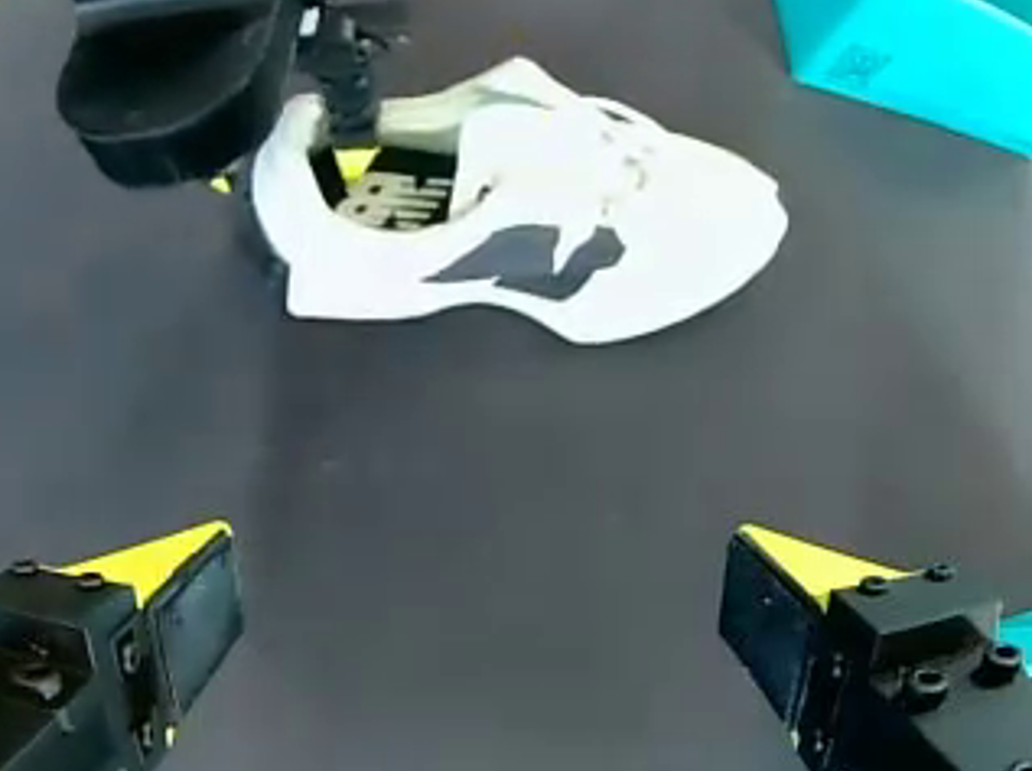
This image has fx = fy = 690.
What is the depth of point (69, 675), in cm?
5.9
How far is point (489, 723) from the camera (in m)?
0.301
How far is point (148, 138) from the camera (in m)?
0.162
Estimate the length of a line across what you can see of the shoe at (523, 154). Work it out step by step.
Physical size ≈ 12.2 cm
Edge pixels: (509, 307), (531, 67)
Size in pixels = √((531 - 509)² + (307 - 67)²) = 241 px
